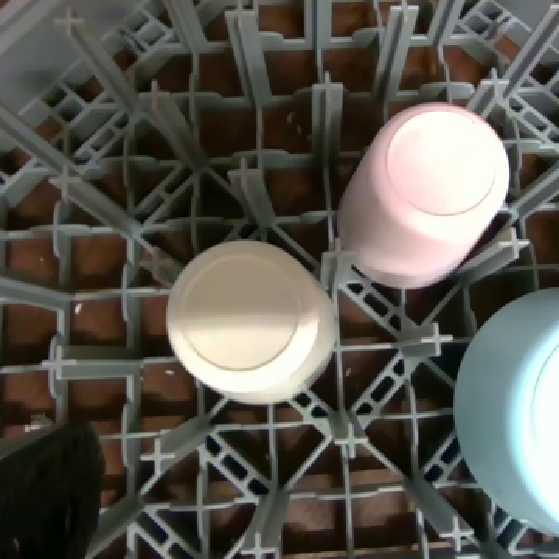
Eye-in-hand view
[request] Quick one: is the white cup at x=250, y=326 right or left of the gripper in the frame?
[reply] left
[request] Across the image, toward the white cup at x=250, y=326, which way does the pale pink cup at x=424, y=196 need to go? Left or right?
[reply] left
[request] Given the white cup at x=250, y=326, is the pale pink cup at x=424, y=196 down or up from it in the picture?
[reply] up
